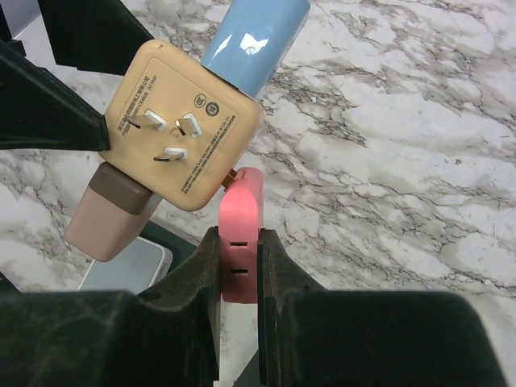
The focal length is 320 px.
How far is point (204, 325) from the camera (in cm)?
7.2
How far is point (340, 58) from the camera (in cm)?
42.3
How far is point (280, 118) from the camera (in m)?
0.402
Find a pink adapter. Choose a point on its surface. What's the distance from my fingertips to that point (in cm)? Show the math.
Where the fingertips would meet: at (248, 237), depth ≈ 14.9 cm
Pink adapter: at (240, 210), depth ≈ 12.6 cm
Ahead = object depth - fingertip depth = 12.6 - 14.9 = -2.3 cm
Right of the fingertips ≈ -0.2 cm
Down from the fingertips ≈ -1.4 cm
Straight-line distance = sqrt(ahead^2 + right^2 + down^2) = sqrt((-2.3)^2 + (-0.2)^2 + (-1.4)^2) = 2.7 cm
